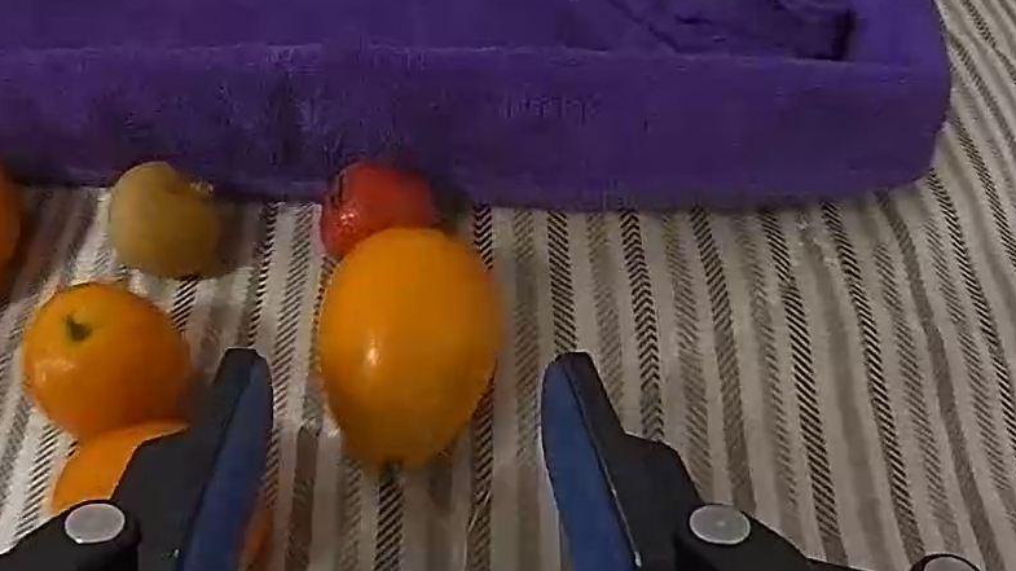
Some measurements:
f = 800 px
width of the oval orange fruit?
0.031 m.
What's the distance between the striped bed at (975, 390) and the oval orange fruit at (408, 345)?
0.116 m.
